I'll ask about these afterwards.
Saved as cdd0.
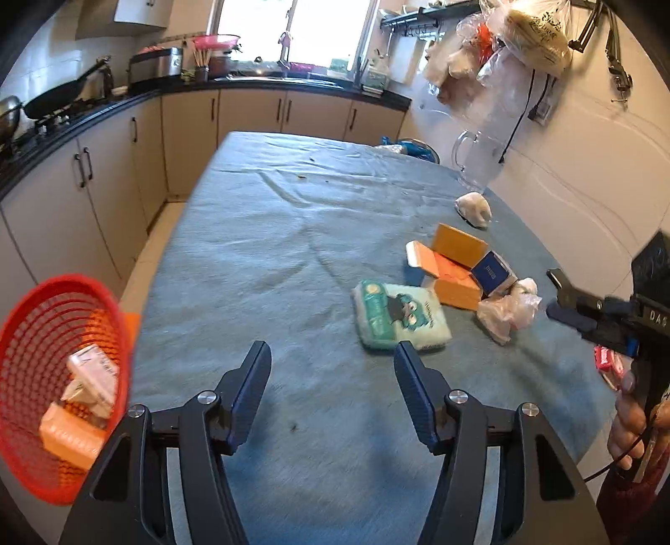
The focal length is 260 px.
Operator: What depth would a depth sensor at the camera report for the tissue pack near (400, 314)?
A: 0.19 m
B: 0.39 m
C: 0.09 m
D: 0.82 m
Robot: A
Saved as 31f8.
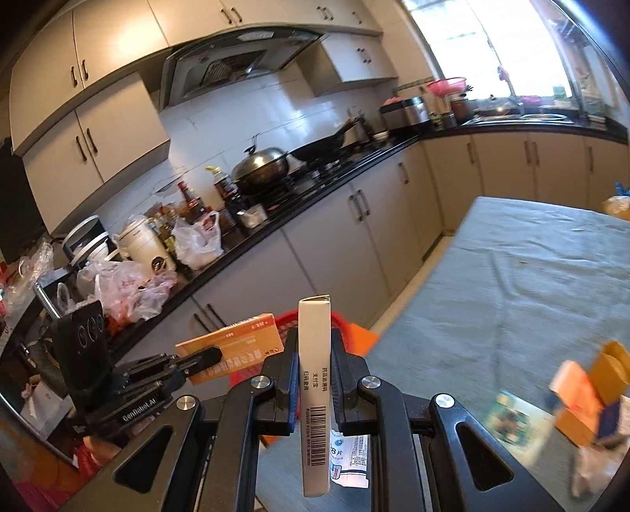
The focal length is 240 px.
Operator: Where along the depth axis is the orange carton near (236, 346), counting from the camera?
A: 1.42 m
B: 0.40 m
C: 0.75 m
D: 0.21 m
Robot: D
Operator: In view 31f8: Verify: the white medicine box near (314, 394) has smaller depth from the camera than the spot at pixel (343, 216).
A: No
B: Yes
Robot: B
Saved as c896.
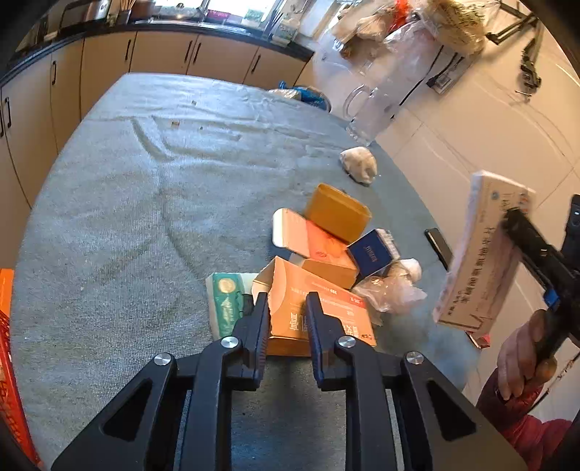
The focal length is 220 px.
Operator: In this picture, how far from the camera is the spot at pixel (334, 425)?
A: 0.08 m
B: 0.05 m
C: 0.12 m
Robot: C
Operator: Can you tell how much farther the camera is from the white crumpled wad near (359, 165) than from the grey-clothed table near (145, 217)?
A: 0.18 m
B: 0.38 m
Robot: A
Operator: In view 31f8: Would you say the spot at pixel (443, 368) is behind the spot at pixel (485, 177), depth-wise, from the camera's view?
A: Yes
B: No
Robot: B
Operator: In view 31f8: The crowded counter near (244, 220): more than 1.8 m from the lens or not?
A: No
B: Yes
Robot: A
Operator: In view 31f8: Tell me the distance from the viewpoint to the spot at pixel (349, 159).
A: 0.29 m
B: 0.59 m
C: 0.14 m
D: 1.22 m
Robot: D
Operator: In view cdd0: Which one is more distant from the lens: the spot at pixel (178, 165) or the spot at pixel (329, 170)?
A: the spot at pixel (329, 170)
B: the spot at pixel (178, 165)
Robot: B
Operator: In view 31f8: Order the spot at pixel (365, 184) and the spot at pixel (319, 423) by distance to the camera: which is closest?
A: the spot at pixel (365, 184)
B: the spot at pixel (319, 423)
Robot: B
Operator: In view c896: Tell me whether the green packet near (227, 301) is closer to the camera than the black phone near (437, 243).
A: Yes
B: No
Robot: A
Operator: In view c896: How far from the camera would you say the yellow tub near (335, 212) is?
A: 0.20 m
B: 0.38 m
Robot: A
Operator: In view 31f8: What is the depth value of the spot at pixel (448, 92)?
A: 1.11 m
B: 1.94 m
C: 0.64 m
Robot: A
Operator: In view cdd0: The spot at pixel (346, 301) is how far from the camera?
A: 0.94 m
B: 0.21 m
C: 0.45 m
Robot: B
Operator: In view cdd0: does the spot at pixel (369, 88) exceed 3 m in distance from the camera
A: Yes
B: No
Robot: B
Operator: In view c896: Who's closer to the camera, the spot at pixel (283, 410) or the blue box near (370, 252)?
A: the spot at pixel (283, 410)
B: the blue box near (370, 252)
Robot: A
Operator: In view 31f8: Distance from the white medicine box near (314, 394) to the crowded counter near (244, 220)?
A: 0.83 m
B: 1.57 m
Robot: A
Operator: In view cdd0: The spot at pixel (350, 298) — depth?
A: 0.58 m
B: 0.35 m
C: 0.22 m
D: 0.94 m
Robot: C
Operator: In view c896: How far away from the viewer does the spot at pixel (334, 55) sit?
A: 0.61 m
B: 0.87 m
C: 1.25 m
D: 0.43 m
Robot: B
